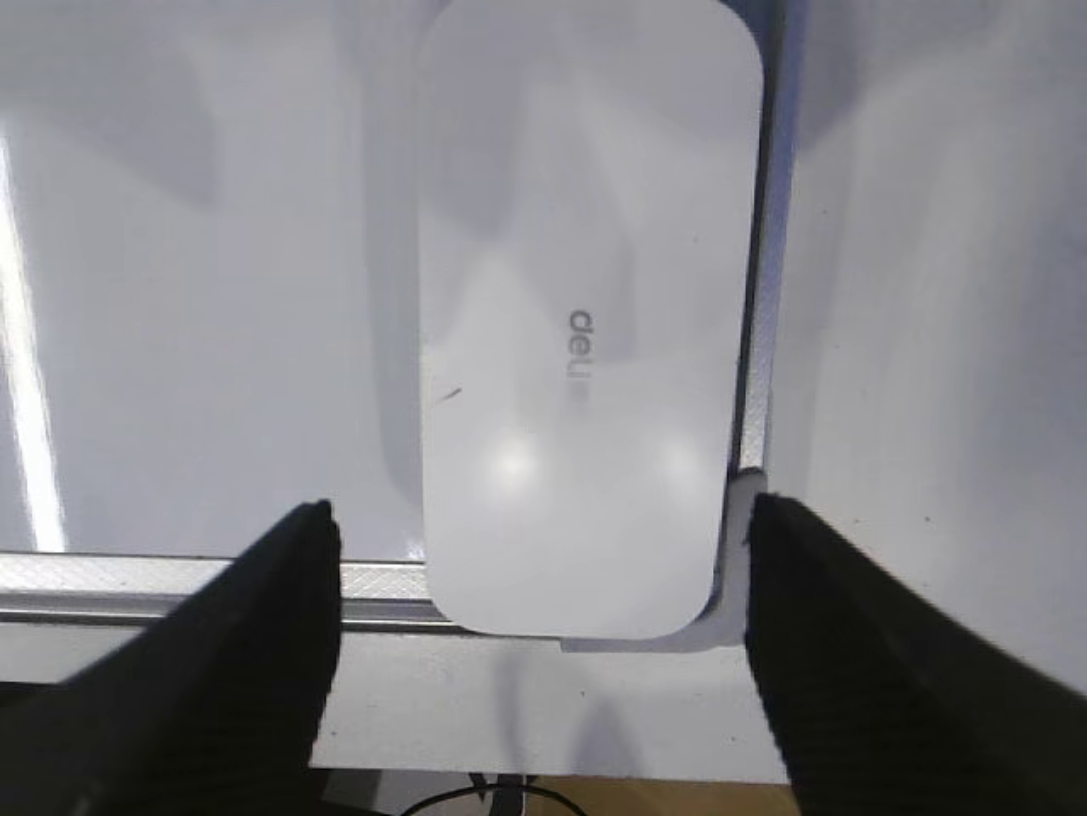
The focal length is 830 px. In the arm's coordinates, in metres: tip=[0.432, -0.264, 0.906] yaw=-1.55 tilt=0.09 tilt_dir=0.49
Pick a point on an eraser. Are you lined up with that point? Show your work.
Eraser: pixel (585, 315)
Where the gripper would land: (544, 425)
Offset right in the image ≈ 0.007 m
Offset up in the image ≈ 0.023 m
Image right, in the arm's axes = (cos(yaw), sin(yaw)) = (cos(-1.55), sin(-1.55)) = (0.021, -1.000)
Image up, in the arm's axes = (-sin(yaw), cos(yaw)) = (1.000, 0.021)
Move = offset right × image right + offset up × image up = 0.007 × (0.021, -1.000) + 0.023 × (1.000, 0.021) = (0.023, -0.007) m
Target = tip + move = (0.432, -0.264) + (0.023, -0.007) = (0.455, -0.271) m
Distance to move = √(0.023² + (-0.007)²) = 0.024 m
Lined up (within 0.02 m)? 0.024 ≥ 0.02, so no
